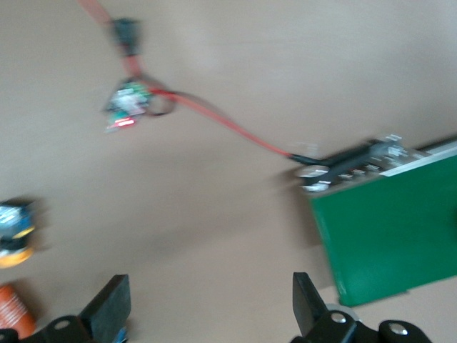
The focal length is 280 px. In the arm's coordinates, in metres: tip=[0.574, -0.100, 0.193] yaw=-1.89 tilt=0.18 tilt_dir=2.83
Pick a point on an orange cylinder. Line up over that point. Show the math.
Orange cylinder: at (15, 316)
Where the gripper would land: (222, 181)
Error right in the image ≈ -0.286 m
Error up in the image ≈ -0.179 m
Image right, in the arm's axes = (cos(yaw), sin(yaw)) = (cos(-1.89), sin(-1.89)) = (-0.314, -0.949)
Image up, in the arm's axes = (-sin(yaw), cos(yaw)) = (0.949, -0.314)
Move = error right × image right + error up × image up = -0.286 × (-0.314, -0.949) + (-0.179) × (0.949, -0.314) = (-0.080, 0.328) m
New position = tip + move = (0.574, -0.100) + (-0.080, 0.328) = (0.494, 0.228) m
Length of the move = √((-0.080)² + 0.328²) = 0.338 m
Already lined up (within 0.02 m)? 0.338 ≥ 0.02, so no
